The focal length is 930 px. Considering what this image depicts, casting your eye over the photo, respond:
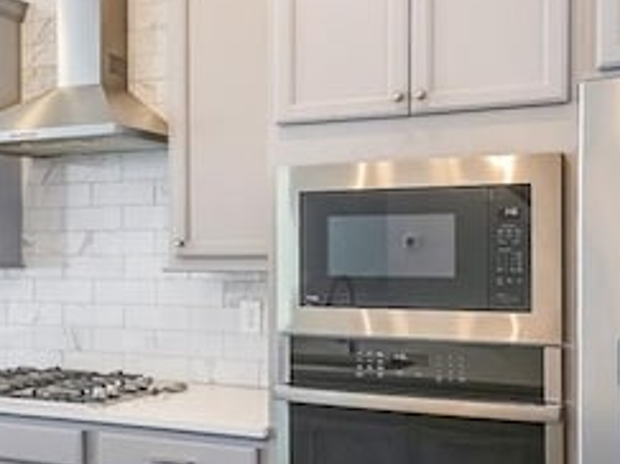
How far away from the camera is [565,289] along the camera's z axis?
218 centimetres

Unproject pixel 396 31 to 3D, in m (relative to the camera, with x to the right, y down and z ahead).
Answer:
(0.22, -0.51, 2.44)

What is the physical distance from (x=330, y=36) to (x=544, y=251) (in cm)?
82

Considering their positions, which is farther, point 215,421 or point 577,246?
point 215,421

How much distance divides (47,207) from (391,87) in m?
1.75

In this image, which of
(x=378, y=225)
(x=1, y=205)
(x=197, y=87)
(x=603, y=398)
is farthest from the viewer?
(x=1, y=205)

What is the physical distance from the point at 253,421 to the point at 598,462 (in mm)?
970

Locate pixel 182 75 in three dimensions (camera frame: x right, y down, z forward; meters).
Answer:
(-0.42, -0.50, 3.03)

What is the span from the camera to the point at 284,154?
102 inches

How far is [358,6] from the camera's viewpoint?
2505mm

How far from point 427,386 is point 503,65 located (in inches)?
31.9

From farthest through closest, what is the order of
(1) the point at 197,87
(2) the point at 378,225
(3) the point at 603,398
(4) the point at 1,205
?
1. (4) the point at 1,205
2. (1) the point at 197,87
3. (2) the point at 378,225
4. (3) the point at 603,398

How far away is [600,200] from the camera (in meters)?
2.01

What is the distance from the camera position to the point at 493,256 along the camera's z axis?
7.41 feet

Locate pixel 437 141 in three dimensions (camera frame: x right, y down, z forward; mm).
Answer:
(322, -228, 2411)

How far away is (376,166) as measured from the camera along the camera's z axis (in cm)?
240

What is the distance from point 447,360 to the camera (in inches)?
90.7

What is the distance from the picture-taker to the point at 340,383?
7.95 feet

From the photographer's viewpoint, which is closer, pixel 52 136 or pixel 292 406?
pixel 292 406

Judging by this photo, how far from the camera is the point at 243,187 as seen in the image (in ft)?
9.63

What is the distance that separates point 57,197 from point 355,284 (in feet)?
5.42

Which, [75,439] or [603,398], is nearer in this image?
[603,398]

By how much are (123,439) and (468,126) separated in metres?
1.32
